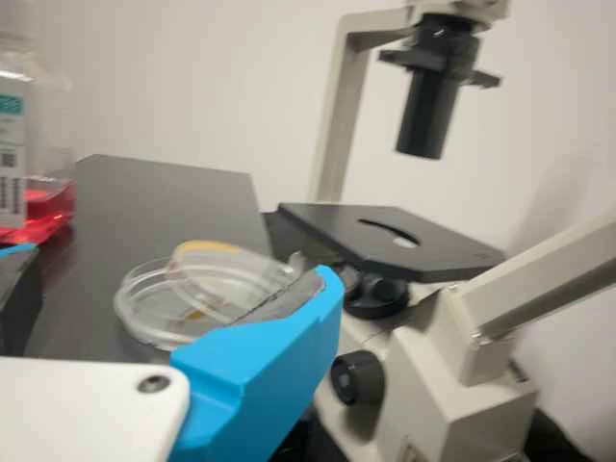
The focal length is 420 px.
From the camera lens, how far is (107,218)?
39.0cm

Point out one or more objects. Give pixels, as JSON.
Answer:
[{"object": "dish", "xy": [165, 308]}, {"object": "clear lid", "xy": [226, 265]}]

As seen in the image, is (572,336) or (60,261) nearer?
(60,261)

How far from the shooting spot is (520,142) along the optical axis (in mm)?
550

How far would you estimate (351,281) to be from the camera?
40.1 centimetres

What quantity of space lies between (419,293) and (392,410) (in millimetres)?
123

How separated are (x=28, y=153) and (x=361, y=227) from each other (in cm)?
27.9

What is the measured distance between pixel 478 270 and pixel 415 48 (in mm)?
195

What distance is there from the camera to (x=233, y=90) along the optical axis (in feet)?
2.898

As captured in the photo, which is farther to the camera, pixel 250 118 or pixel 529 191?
pixel 250 118

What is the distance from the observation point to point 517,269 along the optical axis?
0.966 feet

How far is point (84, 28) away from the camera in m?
0.839

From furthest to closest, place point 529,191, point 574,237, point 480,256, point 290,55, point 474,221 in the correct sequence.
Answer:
point 290,55 → point 474,221 → point 529,191 → point 480,256 → point 574,237

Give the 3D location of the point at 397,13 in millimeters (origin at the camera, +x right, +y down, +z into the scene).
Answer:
(83, -203, 397)

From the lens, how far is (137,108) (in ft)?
2.908

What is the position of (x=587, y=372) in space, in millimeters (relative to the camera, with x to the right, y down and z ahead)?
(292, 149, 445)

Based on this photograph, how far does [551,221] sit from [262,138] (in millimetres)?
598

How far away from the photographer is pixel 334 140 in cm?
49.7
